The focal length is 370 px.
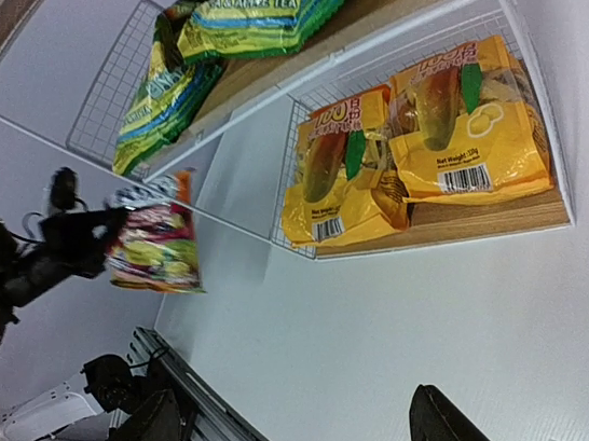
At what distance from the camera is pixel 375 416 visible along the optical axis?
32.8cm

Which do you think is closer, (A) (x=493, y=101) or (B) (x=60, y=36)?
(A) (x=493, y=101)

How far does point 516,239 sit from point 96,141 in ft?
1.27

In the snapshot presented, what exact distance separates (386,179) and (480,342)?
17.4 cm

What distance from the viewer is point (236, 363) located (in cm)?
50.7

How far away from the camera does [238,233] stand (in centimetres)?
61.2

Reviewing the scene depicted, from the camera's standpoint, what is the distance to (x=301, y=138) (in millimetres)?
443

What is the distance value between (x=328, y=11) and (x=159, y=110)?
0.13 meters

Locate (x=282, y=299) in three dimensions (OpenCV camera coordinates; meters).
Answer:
(-0.016, 0.104, 0.483)

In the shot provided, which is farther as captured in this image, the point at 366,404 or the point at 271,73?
the point at 366,404

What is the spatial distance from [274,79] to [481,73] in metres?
0.21

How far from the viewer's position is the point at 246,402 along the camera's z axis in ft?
1.52

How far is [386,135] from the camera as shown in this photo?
13.08 inches

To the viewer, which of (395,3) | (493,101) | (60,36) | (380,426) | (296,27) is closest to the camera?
(395,3)

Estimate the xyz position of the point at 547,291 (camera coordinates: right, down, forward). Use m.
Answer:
(0.210, 0.059, 0.255)

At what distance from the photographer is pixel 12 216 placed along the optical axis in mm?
544

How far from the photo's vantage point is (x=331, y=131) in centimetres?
39.8

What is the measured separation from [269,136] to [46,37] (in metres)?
0.49

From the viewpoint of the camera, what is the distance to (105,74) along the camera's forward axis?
303mm

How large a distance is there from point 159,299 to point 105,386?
11.67 inches

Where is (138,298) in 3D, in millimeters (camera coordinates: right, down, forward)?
(-331, 164, 729)

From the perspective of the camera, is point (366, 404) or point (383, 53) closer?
point (366, 404)

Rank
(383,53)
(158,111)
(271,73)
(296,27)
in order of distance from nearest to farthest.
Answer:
(296,27) < (271,73) < (158,111) < (383,53)
